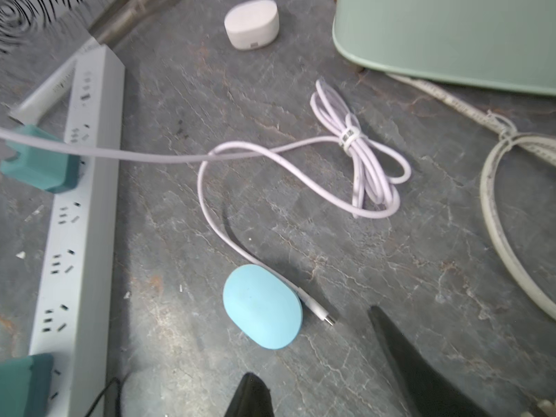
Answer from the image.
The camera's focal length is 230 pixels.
What would the blue headset case measure tip to tip?
=> Best guess, 5.5 cm.
Estimate, in the real 3D scene, the distance from the blue headset case @ [261, 307] to the loose plug @ [327, 318].
=> ~5.3 cm
